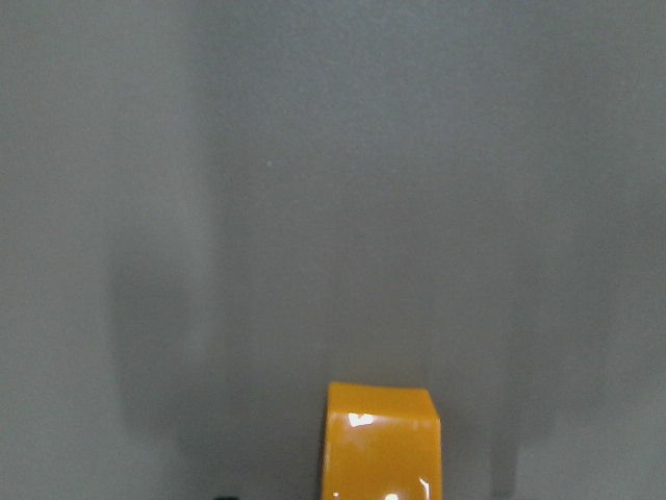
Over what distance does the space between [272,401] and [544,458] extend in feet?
0.299

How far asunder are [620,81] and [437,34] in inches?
2.18

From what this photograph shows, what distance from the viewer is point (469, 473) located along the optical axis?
15.8 cm

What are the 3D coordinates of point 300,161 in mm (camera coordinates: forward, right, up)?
(142, -10, 25)

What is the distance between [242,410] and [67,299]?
0.211 ft

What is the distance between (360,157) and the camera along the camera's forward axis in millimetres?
142

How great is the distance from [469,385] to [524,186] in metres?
0.064

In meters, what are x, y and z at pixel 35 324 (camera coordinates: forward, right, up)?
(0.148, -0.092, -0.023)

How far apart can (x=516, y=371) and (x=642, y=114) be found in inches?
3.38

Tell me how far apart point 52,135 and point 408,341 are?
0.402 feet

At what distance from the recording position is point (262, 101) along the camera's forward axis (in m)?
0.139

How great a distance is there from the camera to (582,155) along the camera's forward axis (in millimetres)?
143

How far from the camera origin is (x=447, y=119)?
14.1 cm

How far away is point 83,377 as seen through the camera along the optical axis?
0.151 meters

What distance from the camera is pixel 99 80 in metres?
0.138

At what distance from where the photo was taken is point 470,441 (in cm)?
15.6

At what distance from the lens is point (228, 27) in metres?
0.136

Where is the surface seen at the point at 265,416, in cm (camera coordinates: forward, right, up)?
(15.4, -2.2, -5.4)
